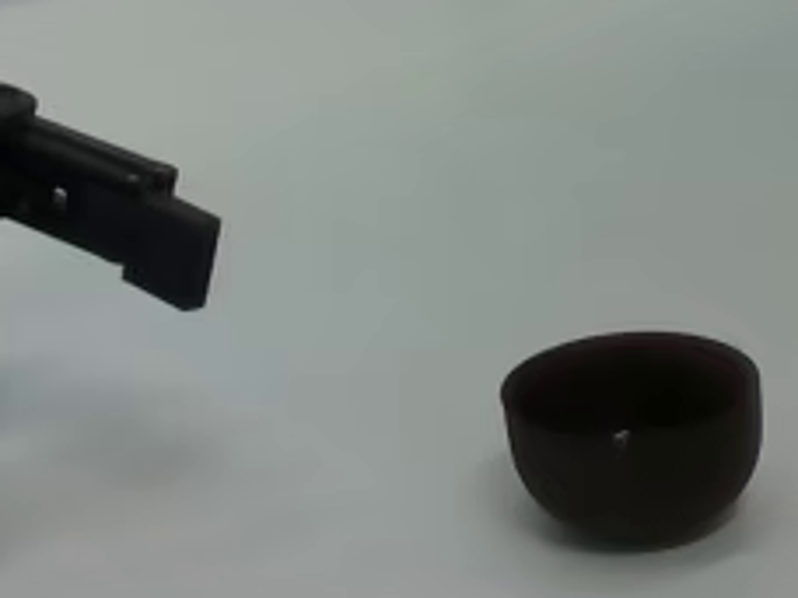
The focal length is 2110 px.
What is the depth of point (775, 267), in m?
0.556
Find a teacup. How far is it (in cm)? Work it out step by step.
Location: (631, 431)
Edges: (509, 442), (761, 442)
Size in the image = 761 - 509 = 252 px
Actual size ~ 4.9 cm
Depth = focal length * actual size / size in the image = 2110 * 4.9 / 252 = 41.0 cm
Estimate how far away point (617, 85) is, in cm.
74.0
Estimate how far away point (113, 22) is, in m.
0.899
